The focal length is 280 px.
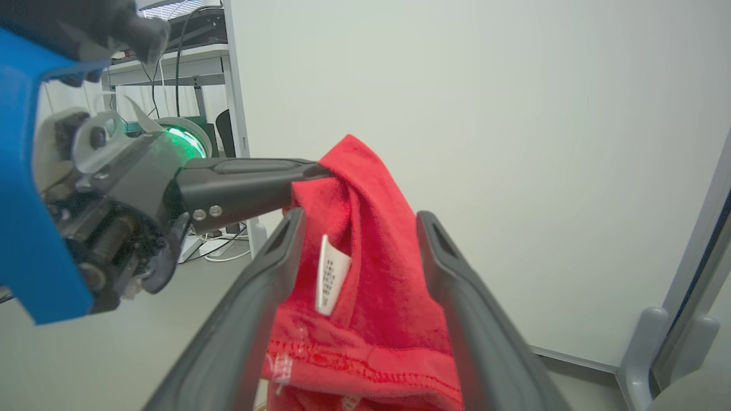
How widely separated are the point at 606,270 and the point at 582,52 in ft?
1.277

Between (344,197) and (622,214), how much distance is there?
57.7cm

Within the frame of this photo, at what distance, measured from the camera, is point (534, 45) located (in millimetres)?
443

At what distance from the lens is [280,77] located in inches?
25.90

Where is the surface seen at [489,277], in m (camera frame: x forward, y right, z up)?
(0.599, 0.273, -0.159)

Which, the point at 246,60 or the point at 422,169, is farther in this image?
the point at 246,60

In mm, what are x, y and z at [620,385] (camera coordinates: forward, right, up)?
(534, 526, -372)

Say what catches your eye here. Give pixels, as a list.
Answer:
- red garment (389,319)
- white care tag (332,275)

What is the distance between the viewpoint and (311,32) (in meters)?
0.591

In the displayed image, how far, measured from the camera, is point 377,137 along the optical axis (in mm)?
606

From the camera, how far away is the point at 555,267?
54.0 cm

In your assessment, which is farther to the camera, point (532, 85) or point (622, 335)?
point (622, 335)

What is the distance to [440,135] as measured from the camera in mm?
551

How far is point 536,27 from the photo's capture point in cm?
43.4

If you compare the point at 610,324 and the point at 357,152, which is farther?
the point at 610,324

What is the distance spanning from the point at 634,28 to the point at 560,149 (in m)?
0.197

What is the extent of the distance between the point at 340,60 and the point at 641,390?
895mm

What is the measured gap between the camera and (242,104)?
0.730 metres
